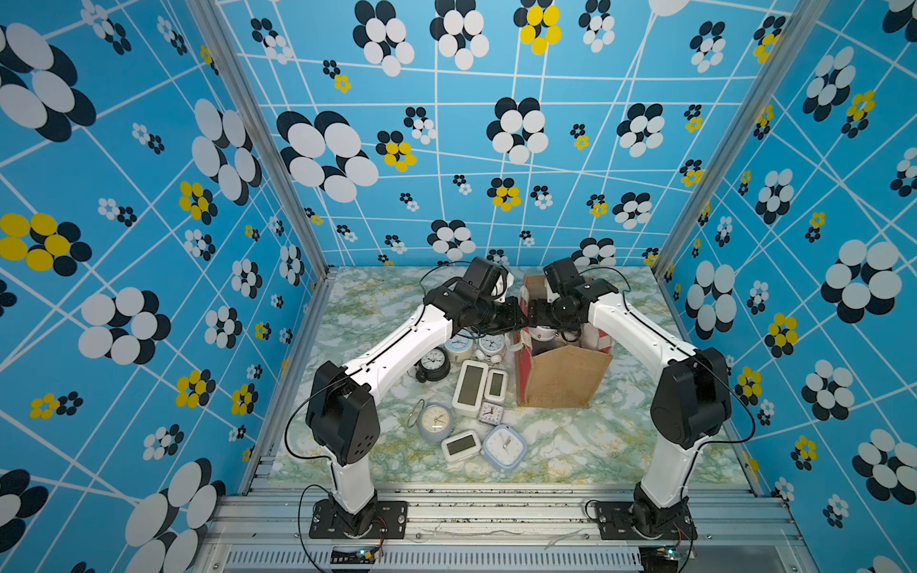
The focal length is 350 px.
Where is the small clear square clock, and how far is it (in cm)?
(490, 413), 88.2 cm
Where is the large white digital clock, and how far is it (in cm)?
(468, 397), 89.1 cm
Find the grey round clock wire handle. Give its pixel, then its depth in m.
(434, 421), 0.847 m
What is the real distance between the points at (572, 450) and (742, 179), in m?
0.804
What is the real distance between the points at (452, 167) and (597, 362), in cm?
64.5
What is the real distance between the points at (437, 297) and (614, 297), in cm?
31.6
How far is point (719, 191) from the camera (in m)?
0.980
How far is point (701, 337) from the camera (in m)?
1.049
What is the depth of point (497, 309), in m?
0.706
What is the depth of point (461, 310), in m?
0.592
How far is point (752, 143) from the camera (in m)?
0.852
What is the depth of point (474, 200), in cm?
106.6
